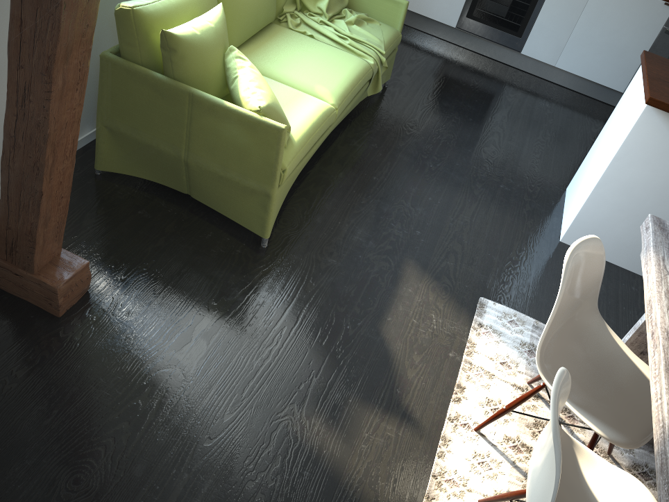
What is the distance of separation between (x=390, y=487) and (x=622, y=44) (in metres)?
4.22

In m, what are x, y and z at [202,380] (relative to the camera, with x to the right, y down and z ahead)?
(-0.47, 0.46, 2.19)

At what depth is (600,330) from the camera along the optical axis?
2234mm

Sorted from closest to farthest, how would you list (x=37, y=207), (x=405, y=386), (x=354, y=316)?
(x=37, y=207), (x=405, y=386), (x=354, y=316)

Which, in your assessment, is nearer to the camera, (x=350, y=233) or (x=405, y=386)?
(x=405, y=386)

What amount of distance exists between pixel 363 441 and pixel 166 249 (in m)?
1.16

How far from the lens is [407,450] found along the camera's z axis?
2181mm

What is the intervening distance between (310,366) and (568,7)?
3916mm

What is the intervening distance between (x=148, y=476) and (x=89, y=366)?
1.52 ft

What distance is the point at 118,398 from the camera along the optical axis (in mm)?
2059

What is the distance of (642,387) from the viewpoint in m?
2.10

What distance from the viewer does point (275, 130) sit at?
2.43 metres

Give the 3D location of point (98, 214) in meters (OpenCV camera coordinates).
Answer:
(-1.03, -0.16, 2.69)

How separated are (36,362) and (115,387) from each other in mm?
279

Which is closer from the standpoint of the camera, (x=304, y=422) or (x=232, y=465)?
(x=232, y=465)

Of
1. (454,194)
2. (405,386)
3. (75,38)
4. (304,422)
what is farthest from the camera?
(454,194)

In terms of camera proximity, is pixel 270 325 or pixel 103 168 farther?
pixel 103 168

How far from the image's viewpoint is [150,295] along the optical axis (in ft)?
7.94

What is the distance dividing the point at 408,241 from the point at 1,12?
197 centimetres

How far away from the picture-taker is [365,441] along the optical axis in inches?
85.3

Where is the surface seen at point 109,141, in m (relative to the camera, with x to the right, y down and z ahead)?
(-1.01, -0.49, 2.77)

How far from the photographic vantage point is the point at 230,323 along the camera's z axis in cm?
241

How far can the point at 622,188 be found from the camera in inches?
123
